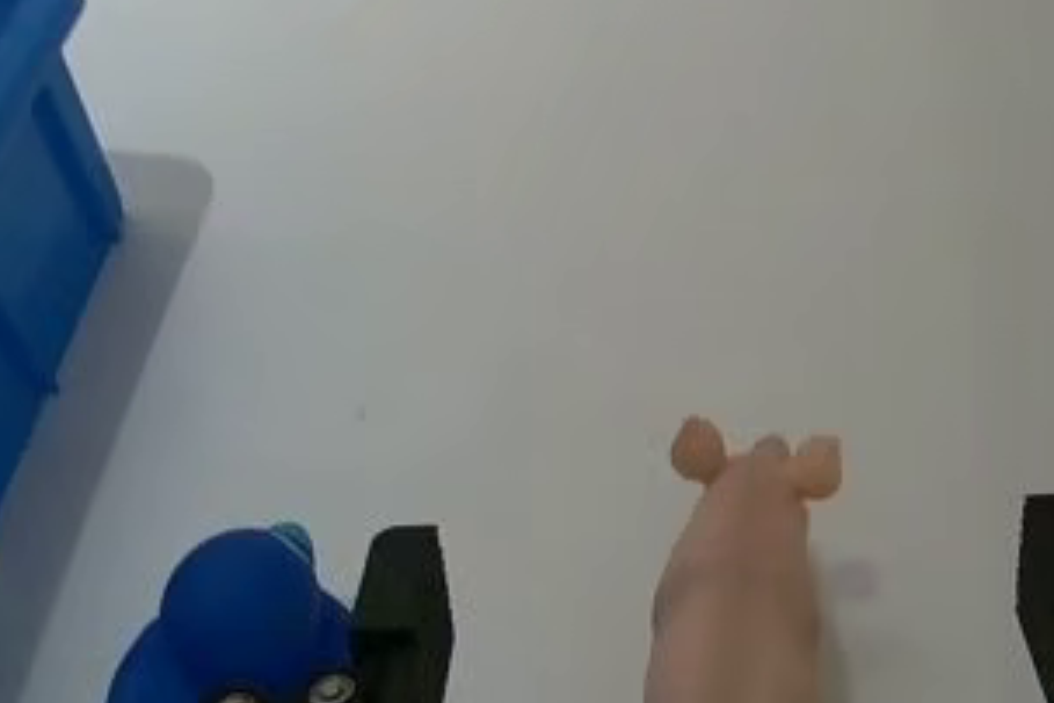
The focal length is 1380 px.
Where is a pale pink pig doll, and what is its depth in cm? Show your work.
Location: (735, 694)
Edge pixels: (654, 630), (820, 653)
Apparent span = sqrt((820 - 654)^2 + (653 - 630)^2) = 168 px
Physical span ≈ 2.9 cm
Distance from the camera = focal length * physical span / apparent span = 1380 * 2.9 / 168 = 23.8 cm
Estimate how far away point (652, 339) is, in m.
0.33
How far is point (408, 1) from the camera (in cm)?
41.4
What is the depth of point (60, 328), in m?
0.32
